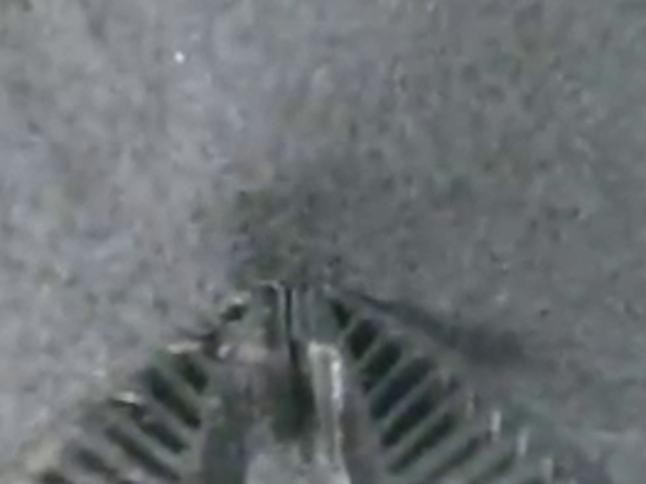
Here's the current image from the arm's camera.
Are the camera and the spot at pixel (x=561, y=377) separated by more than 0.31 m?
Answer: no
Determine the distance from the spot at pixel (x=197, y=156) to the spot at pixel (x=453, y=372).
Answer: roughly 0.041 m
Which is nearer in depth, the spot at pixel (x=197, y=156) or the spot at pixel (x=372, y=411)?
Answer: the spot at pixel (x=372, y=411)
